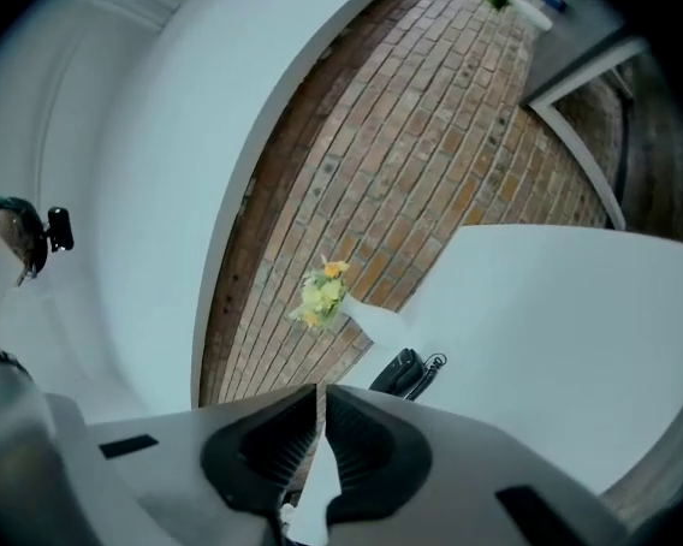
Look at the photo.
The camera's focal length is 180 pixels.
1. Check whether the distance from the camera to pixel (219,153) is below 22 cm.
No.
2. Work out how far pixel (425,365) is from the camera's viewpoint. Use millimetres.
About 301 mm.
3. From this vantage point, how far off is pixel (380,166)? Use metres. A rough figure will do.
About 0.51 m.
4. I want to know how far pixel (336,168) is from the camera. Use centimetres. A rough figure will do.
About 53 cm.
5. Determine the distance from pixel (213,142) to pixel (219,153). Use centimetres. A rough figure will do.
About 5 cm.
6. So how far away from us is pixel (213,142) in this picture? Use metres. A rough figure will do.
About 0.43 m.
